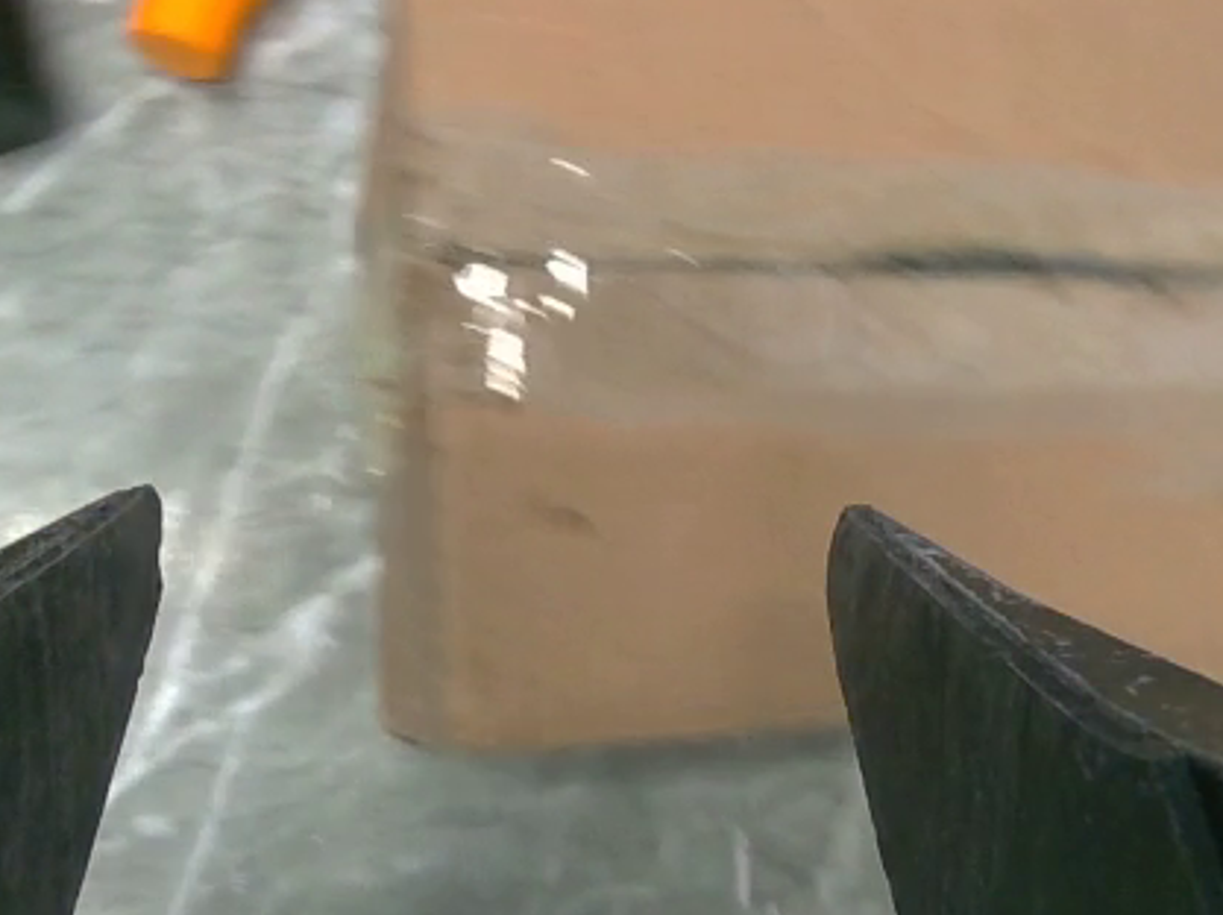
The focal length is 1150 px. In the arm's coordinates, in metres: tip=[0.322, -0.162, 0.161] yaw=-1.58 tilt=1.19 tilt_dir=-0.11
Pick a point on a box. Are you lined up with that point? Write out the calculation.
Box: pixel (1066, 256)
Going straight down, the gripper lands at: (435, 570)
Gap right in the picture ≈ 0.124 m
Gap up in the picture ≈ 0.067 m
Picture right, in the arm's axes = (cos(yaw), sin(yaw)) = (cos(-1.58), sin(-1.58)) = (-0.009, -1.000)
Picture up, in the arm's axes = (-sin(yaw), cos(yaw)) = (1.000, -0.009)
Move = gap right × picture right + gap up × picture up = 0.124 × (-0.009, -1.000) + 0.067 × (1.000, -0.009) = (0.066, -0.125) m
Target = tip + move = (0.322, -0.162) + (0.066, -0.125) = (0.388, -0.287) m
Distance to move = √(0.066² + (-0.125)²) = 0.141 m
Lined up (within 0.02 m)? 0.141 ≥ 0.02, so no
